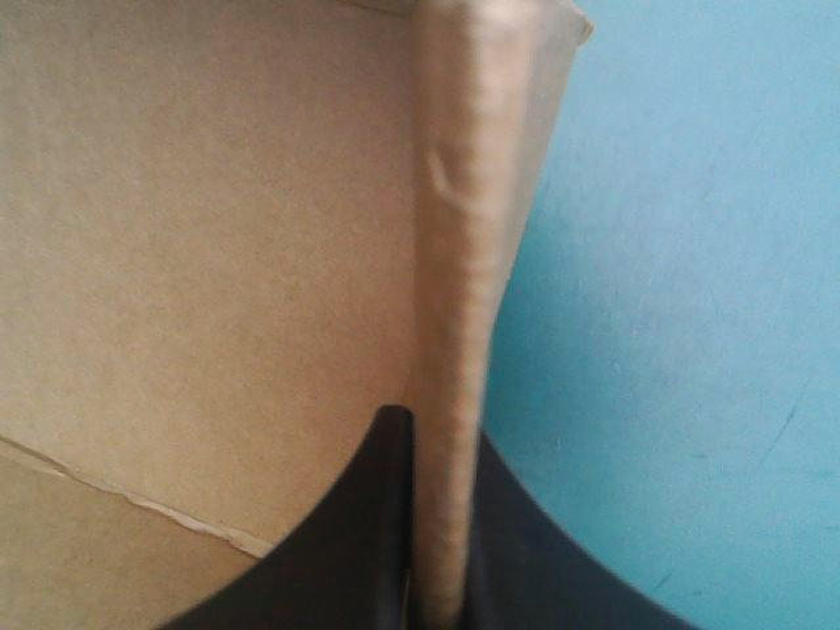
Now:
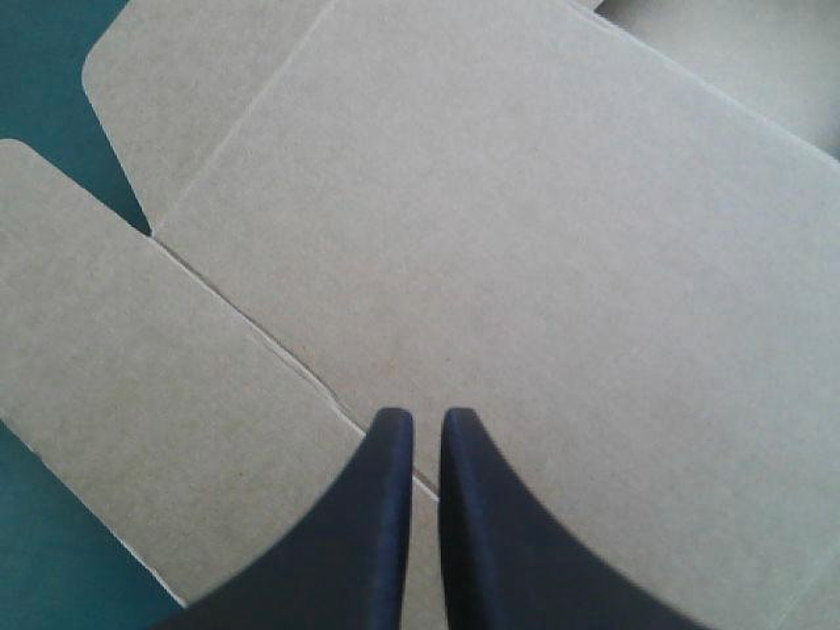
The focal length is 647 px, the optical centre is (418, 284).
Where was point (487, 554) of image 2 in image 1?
on the gripper
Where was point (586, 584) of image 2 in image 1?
on the gripper
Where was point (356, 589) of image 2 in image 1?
on the gripper
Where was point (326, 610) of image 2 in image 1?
on the gripper
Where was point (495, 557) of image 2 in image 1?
on the gripper
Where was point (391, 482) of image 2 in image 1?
on the gripper
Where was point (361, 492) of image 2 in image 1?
on the gripper
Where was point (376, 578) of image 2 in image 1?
on the gripper
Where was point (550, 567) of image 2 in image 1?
on the gripper
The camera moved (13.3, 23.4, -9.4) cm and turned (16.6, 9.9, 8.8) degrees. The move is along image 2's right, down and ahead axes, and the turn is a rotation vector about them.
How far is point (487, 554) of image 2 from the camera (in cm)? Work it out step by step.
In image 1: it moves with the camera, so can't triangulate
Depth ≈ 7.3 cm
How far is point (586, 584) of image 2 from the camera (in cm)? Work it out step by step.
In image 1: it moves with the camera, so can't triangulate
Depth ≈ 6.8 cm
